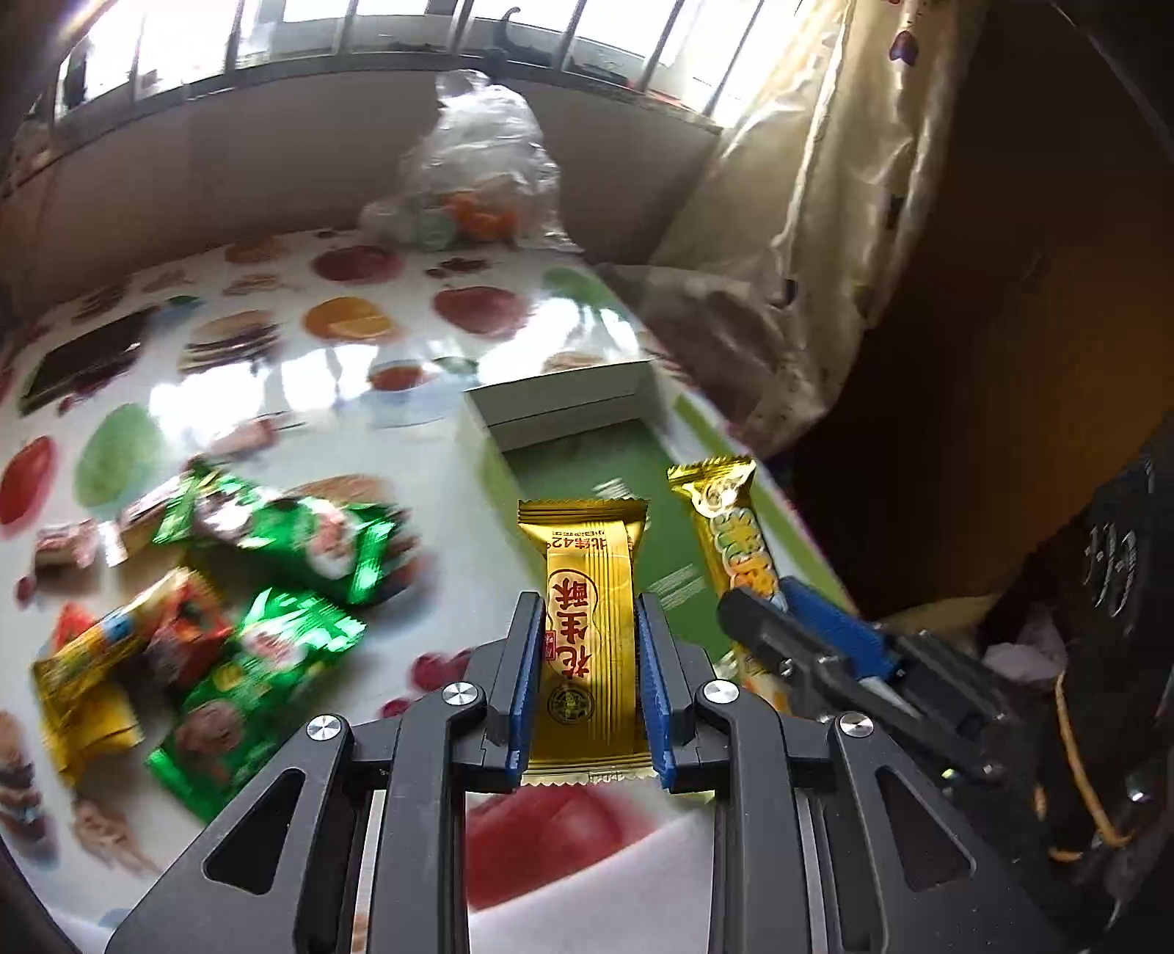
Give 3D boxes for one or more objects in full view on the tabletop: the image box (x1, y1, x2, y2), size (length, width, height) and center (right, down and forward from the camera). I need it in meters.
- green snack packet: [153, 458, 403, 606], [0.148, 0.051, 0.021], [-0.161, 0.023, 0.185] m

